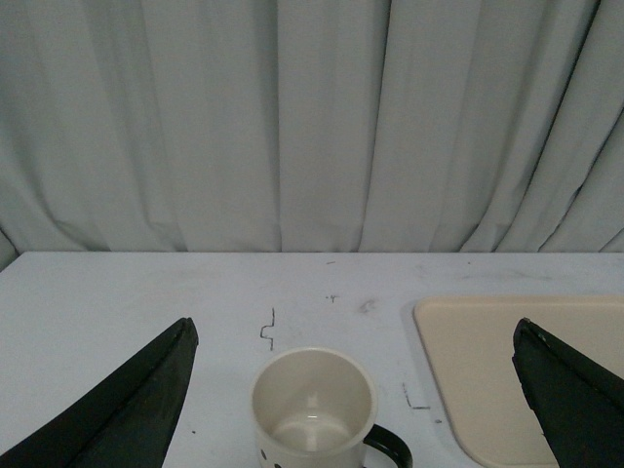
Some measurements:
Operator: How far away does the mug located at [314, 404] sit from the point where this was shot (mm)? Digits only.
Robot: 360
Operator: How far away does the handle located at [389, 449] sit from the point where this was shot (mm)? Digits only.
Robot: 267
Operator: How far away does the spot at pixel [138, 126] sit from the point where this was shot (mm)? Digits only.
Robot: 476
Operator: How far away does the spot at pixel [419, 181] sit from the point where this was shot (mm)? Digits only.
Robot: 524
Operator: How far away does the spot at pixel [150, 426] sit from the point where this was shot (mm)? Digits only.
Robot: 78
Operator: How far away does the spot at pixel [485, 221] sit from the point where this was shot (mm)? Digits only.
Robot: 579
